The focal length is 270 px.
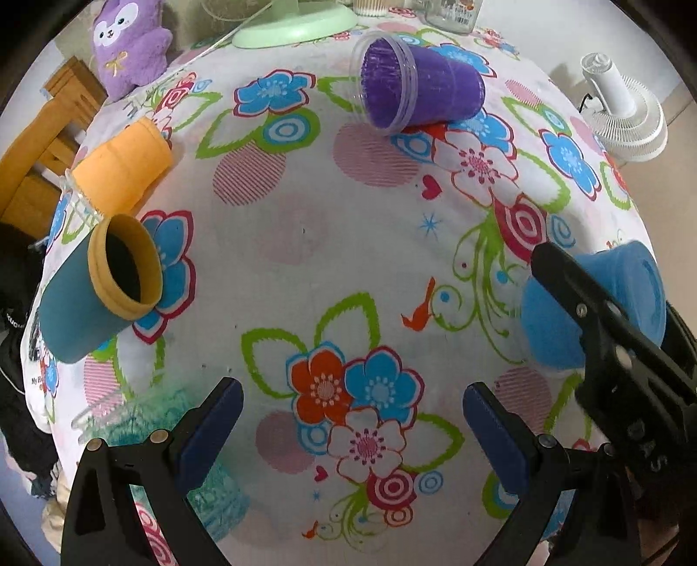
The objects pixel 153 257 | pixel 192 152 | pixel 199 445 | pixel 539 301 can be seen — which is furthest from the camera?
pixel 192 152

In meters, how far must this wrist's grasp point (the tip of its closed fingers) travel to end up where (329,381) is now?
0.012

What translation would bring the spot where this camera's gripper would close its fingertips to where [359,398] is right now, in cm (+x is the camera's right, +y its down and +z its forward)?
(0.5, 1.5, 0.2)

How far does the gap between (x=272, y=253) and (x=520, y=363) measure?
6.32 inches

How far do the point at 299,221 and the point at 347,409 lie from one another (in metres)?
0.108

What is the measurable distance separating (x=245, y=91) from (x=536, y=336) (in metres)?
0.301

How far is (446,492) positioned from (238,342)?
0.150 meters

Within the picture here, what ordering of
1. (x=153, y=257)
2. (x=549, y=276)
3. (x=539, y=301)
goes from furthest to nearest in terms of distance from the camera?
(x=153, y=257)
(x=539, y=301)
(x=549, y=276)

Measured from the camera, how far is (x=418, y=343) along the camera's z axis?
0.137 m

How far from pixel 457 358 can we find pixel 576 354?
0.067 meters

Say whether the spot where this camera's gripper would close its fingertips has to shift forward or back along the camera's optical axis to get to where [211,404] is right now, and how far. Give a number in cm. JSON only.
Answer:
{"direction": "back", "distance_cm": 4.5}

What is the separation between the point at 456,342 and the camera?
0.451ft

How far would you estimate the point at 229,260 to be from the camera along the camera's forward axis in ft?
0.478

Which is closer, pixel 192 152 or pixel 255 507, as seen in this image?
pixel 255 507

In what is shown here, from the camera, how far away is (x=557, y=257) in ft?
0.287

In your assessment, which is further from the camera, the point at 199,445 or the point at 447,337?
the point at 447,337

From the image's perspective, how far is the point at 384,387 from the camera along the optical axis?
13.4 cm

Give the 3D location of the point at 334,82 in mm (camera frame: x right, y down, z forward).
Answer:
(-14, -193, 175)

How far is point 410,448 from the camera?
0.127 meters

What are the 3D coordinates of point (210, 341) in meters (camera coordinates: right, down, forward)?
(-0.080, 0.022, 0.138)

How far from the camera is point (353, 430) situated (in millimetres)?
129

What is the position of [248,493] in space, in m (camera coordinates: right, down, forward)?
(-0.061, 0.113, 0.121)

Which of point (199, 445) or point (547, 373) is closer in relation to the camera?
point (199, 445)

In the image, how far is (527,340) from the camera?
13.5 cm

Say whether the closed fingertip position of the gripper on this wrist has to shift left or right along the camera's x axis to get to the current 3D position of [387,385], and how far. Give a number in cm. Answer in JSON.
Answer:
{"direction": "right", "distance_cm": 1.9}

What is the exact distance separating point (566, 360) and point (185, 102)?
381 mm

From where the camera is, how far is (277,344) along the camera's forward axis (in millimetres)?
137
